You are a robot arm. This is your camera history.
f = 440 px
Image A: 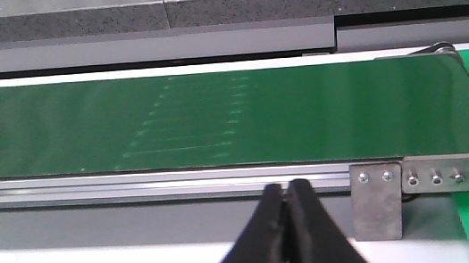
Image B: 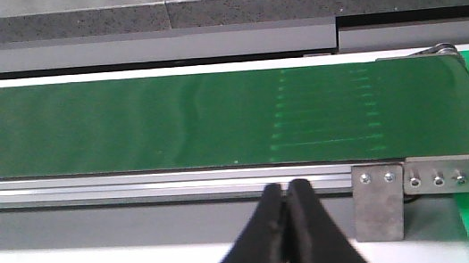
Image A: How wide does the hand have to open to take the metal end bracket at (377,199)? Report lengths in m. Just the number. 0.034
